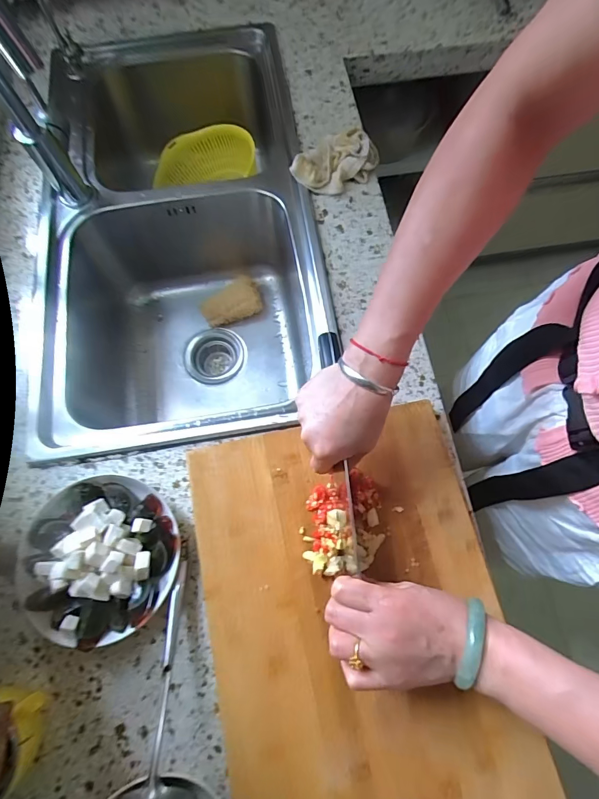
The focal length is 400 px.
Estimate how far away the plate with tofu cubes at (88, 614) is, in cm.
42.3
